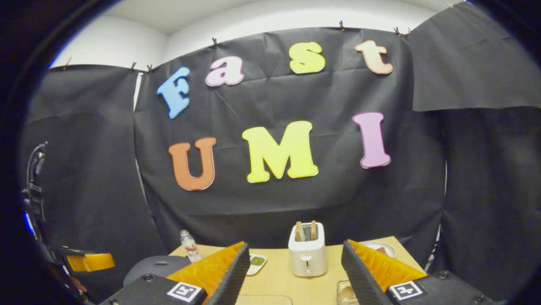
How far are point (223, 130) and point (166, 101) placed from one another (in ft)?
1.69

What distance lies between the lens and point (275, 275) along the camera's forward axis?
55.5cm

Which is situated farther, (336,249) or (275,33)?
(275,33)

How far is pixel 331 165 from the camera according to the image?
2.886 feet

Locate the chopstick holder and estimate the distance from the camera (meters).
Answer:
(346,298), 0.300 meters

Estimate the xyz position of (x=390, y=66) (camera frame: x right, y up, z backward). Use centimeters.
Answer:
(72.3, 65.8, -87.7)

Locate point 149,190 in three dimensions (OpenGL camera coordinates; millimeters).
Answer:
(-789, -244, -985)

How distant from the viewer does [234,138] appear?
0.98 meters

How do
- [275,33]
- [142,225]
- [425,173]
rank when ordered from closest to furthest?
[425,173]
[142,225]
[275,33]

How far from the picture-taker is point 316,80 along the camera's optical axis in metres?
0.94

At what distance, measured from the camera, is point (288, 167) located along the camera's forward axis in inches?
36.33

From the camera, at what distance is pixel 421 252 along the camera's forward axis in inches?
27.24

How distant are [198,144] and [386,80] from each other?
3.842ft

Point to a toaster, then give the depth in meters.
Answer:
[307, 253], 0.503 meters

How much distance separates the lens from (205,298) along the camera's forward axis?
5.9 cm

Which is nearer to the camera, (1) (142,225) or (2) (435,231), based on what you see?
(2) (435,231)

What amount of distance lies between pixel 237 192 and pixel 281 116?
50.1 centimetres

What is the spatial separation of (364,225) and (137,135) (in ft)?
4.96

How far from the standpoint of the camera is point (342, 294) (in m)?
0.32
